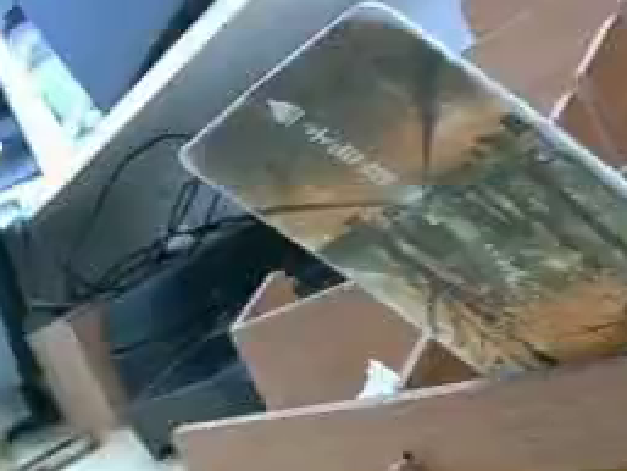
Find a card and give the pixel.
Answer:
[474,208]

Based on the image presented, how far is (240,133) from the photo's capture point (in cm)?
13.1

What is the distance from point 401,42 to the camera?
0.103m

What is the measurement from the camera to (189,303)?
0.827 meters

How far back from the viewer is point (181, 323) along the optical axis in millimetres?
829
